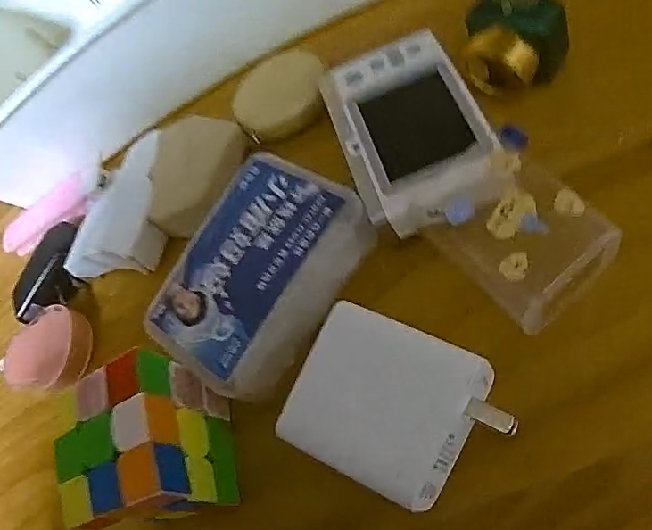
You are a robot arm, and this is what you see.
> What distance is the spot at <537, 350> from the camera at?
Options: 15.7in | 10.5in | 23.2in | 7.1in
7.1in
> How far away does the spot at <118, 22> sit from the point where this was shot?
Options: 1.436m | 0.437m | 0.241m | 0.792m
0.241m
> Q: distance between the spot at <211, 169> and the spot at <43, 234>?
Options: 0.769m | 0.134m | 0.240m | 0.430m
0.134m
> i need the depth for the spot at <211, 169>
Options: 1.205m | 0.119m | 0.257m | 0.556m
0.257m
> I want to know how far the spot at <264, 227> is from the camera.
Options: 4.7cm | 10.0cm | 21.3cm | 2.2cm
21.3cm
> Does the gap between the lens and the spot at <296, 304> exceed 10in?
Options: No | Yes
No
